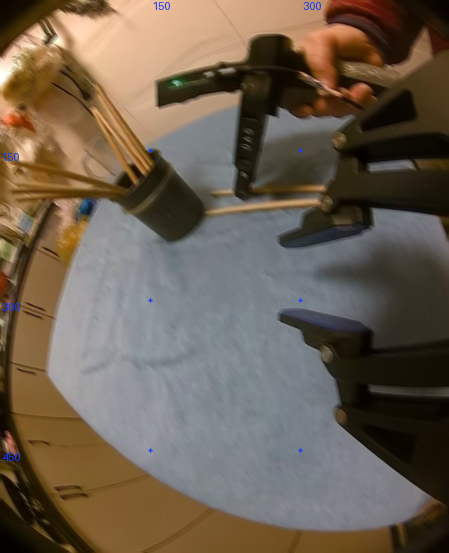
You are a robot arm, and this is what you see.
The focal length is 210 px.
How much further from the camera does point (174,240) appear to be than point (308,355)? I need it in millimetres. The depth gap between point (308,355) and the farther point (174,240) is 120 mm.
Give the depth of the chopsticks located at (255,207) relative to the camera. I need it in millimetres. The chopsticks located at (255,207) are at a depth of 225 mm.
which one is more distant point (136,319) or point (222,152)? Of the two, point (136,319) and point (222,152), the farther is point (222,152).
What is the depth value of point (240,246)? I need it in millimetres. In this image, the depth of point (240,246) is roughly 216 mm.
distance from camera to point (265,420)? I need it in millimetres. The distance between the lens and point (265,420) is 140 mm.
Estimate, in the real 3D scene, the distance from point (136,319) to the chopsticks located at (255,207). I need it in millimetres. distance from point (136,319) to the chopsticks located at (255,207) is roughly 198 mm
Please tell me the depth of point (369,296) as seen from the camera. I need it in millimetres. The camera's distance to point (369,296) comes out to 141 mm.
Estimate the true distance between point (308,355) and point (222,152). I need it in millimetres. Measured point to point, point (308,355) and point (222,152) are 321 mm apart.
